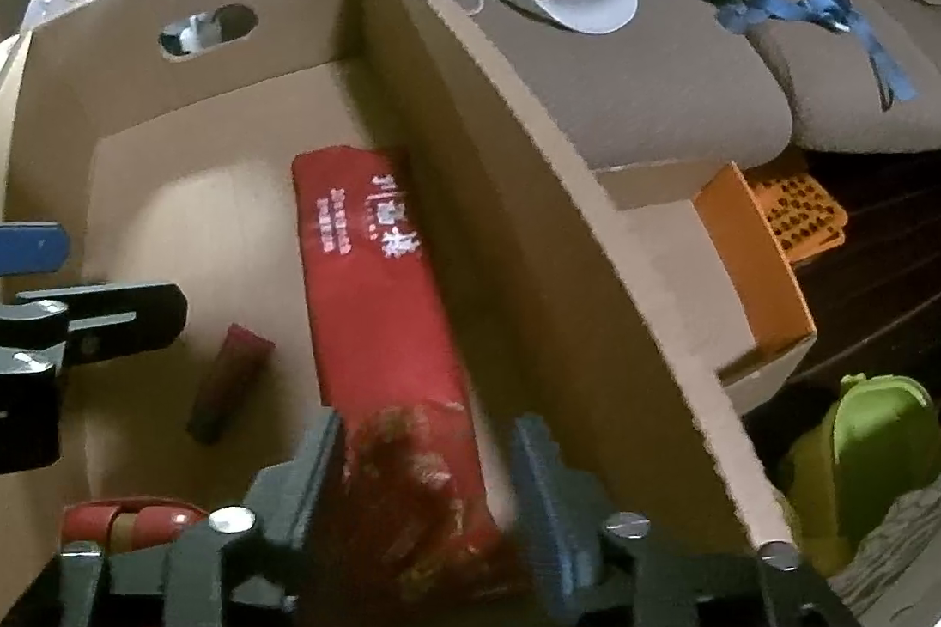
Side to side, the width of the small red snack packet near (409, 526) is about 0.061 m.
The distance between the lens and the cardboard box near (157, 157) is 0.315 m.
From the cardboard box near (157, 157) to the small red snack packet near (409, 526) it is 0.279 m.
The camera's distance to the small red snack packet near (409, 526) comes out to 0.188 m.
